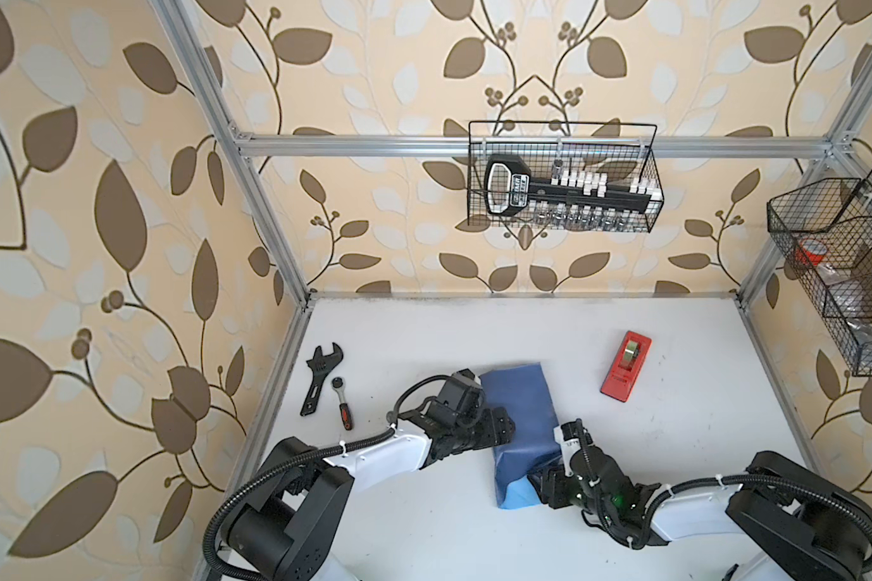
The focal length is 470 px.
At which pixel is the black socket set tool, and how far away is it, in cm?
(510, 187), 85.4 cm
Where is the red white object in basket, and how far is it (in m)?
(814, 254), 0.821 m
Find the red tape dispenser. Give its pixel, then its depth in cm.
(626, 363), 102.5 cm
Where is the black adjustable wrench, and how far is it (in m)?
(322, 362), 1.083 m
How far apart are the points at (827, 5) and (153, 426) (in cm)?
129.2
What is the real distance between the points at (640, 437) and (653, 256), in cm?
47.1
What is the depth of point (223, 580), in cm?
80.7
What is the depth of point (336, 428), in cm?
99.5
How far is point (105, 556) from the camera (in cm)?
65.0
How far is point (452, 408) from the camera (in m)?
0.718
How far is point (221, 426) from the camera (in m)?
0.924
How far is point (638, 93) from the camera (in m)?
0.871
